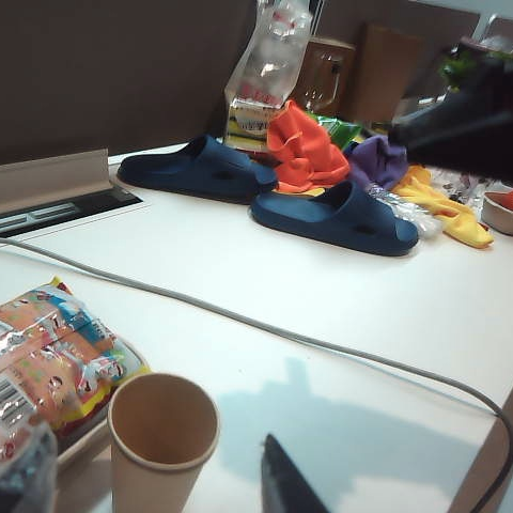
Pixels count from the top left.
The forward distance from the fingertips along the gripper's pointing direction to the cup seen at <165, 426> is 194 millimetres.
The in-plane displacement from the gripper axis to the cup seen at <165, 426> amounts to 22 millimetres to the left and 210 millimetres down.
